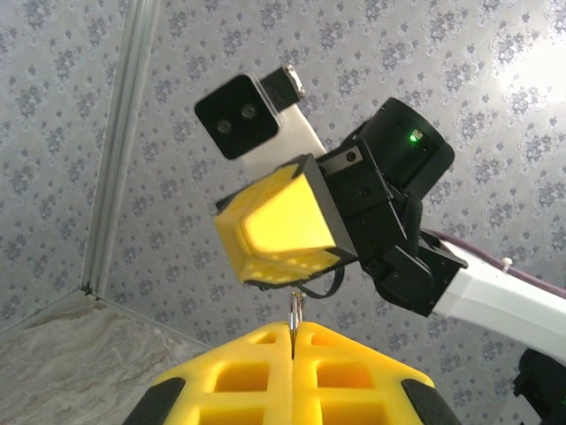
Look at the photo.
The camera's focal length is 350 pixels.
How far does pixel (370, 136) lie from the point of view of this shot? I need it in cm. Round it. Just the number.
26
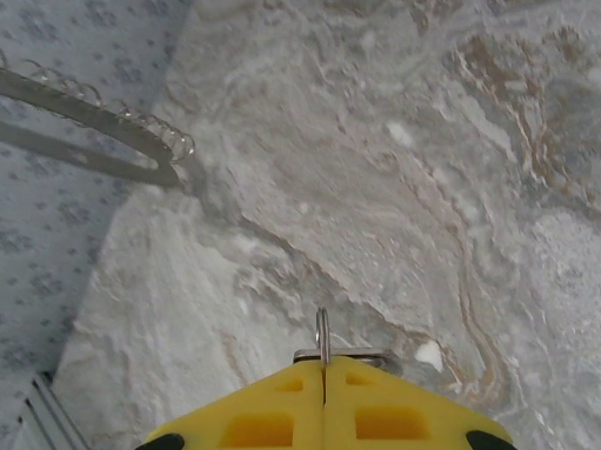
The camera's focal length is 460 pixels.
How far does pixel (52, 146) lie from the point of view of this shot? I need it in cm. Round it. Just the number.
66
